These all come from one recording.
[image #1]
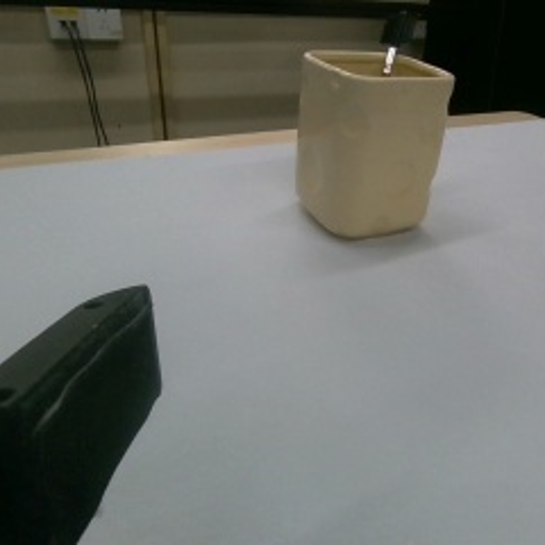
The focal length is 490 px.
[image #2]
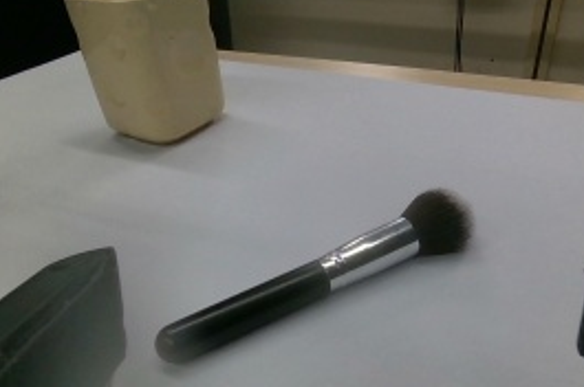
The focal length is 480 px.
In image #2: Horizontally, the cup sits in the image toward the left.
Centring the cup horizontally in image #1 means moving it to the left.
